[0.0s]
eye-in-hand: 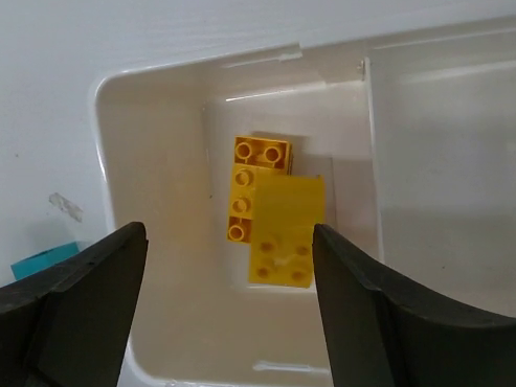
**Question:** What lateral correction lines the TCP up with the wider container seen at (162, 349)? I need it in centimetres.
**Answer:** Left: 3.2 cm

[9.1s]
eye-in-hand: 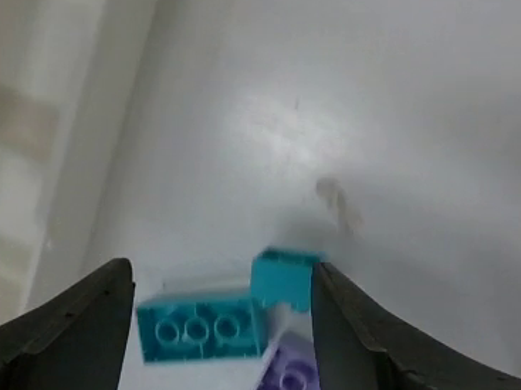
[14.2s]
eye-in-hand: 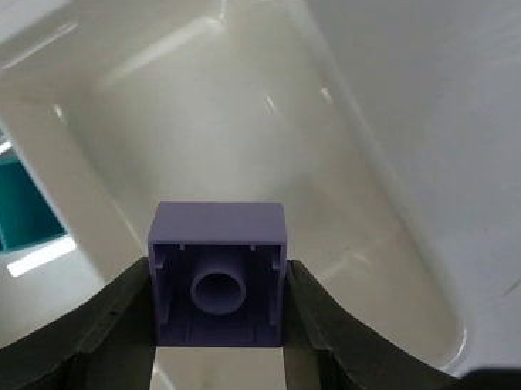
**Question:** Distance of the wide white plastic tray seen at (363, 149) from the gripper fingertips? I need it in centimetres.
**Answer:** 5.1 cm

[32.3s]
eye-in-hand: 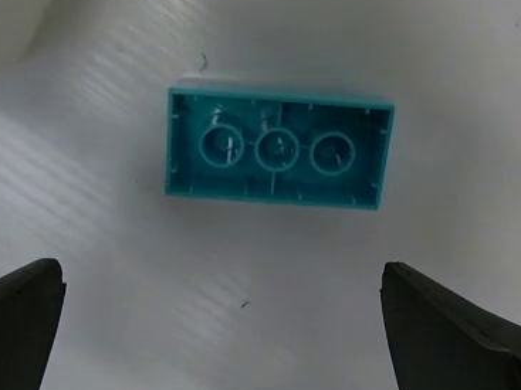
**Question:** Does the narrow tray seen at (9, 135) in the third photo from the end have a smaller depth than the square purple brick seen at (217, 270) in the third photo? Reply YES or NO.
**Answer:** NO

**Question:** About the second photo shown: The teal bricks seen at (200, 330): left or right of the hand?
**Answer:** Left

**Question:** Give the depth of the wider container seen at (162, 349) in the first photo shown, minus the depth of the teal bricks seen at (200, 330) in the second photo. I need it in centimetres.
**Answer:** -8.4 cm

